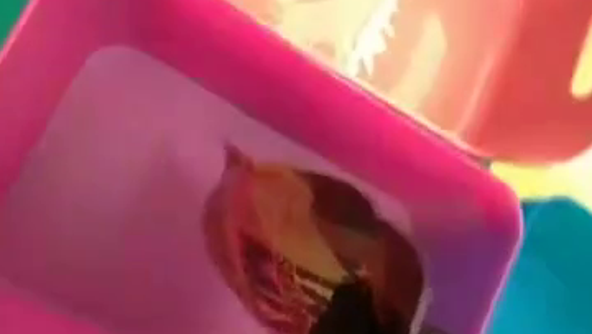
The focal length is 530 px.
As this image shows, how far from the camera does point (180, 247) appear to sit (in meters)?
0.221

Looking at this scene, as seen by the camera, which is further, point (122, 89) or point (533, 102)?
point (533, 102)

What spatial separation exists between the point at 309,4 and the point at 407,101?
0.065 m

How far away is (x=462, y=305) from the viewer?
0.676ft

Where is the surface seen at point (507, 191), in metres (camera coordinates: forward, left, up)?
(0.201, -0.081, -0.009)

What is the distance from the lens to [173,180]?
223 mm

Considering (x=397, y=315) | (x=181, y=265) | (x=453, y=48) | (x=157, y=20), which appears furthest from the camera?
(x=453, y=48)

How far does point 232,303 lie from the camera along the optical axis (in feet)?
0.741

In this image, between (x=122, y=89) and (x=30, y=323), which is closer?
(x=30, y=323)

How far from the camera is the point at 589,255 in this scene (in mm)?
245

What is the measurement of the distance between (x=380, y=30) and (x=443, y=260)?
11.4 cm

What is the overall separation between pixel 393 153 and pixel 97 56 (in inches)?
4.84

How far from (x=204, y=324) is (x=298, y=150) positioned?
0.086 m

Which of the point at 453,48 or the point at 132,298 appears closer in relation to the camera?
the point at 132,298

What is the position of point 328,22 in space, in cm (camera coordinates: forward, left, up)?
(25.5, -1.5, 6.7)

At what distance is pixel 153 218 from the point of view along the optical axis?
0.219 meters

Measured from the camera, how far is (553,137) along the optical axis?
0.216 meters

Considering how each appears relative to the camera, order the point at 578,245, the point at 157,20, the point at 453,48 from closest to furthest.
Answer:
the point at 157,20 → the point at 578,245 → the point at 453,48

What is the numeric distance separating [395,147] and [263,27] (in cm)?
7.0

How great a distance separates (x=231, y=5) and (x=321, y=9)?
0.093 meters

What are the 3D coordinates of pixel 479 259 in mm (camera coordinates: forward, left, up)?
(213, -75, -38)

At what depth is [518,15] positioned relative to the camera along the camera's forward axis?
274 mm

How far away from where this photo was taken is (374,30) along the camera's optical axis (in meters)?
0.262
